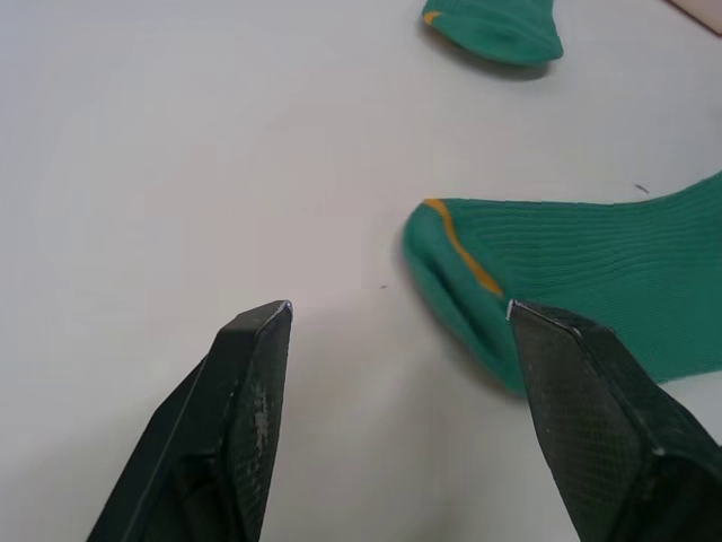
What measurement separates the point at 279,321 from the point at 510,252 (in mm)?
82

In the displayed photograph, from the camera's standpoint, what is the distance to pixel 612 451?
0.201ft

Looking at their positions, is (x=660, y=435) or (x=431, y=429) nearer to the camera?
(x=660, y=435)

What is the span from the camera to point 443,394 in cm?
12.8

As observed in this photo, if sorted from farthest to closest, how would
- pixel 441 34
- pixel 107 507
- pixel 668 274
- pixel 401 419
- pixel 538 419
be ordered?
pixel 441 34, pixel 668 274, pixel 401 419, pixel 538 419, pixel 107 507

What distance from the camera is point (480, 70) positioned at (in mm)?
223

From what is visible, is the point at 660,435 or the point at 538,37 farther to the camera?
the point at 538,37

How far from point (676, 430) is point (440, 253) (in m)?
0.078

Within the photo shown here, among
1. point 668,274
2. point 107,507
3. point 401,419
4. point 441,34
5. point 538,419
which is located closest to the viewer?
point 107,507

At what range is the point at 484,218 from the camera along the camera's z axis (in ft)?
0.454

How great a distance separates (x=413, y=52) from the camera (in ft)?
0.708

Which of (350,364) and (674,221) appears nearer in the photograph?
(350,364)

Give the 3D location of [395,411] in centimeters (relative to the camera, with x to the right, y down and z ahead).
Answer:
(0.9, 3.8, 12.0)

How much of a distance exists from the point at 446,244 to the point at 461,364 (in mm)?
38

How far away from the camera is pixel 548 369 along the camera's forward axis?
8.0 cm

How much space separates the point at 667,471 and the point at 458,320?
0.231 feet

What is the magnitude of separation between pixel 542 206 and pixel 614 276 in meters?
0.034

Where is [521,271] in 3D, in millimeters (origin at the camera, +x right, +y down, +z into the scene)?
(49, 1, 135)

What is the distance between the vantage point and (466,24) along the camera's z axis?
21.9cm

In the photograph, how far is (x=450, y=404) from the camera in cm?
12.6

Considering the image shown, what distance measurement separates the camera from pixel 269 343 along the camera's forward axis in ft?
0.251

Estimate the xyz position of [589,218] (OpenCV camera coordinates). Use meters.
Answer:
(0.083, -0.018, 0.160)
